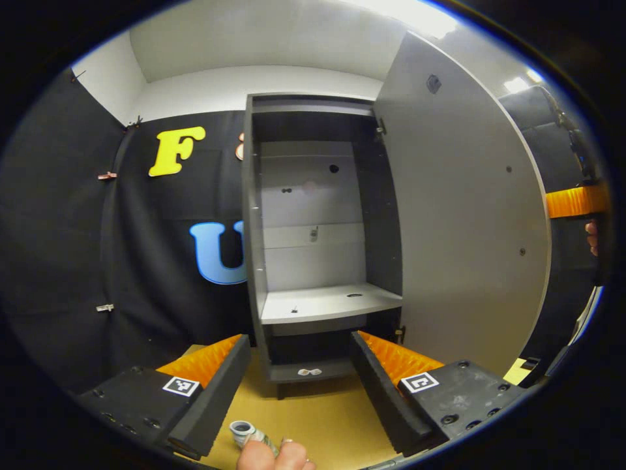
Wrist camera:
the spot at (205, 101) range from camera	98.2 centimetres
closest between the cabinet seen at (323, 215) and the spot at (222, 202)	The cabinet seen at (323, 215)
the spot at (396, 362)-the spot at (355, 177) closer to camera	The spot at (396, 362)
